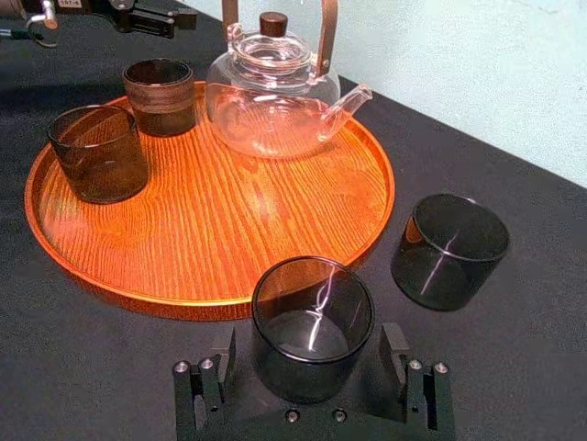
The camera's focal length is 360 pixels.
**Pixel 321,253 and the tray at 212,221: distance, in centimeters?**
9.6 cm

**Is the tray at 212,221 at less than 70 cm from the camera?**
yes

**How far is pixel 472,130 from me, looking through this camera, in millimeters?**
463 mm

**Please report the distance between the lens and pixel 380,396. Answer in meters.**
0.217 m

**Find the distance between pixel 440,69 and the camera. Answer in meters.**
0.456 m

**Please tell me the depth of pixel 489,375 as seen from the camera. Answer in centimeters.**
23.1 cm

